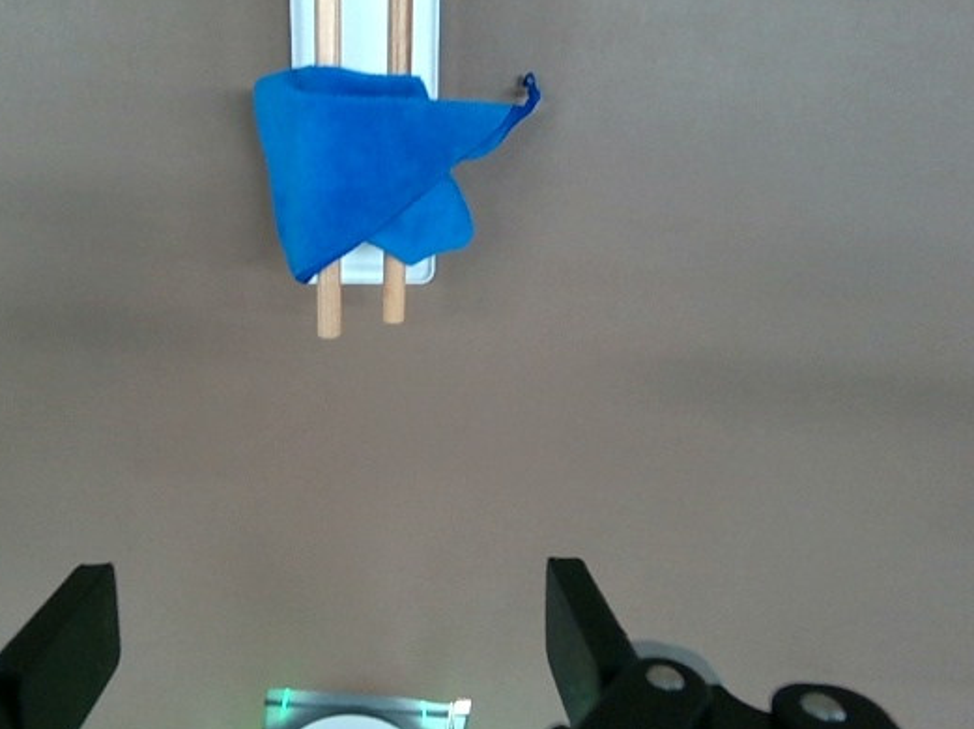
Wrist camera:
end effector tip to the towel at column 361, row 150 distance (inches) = 11.3
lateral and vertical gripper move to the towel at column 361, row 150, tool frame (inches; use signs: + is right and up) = [-0.1, 4.9]
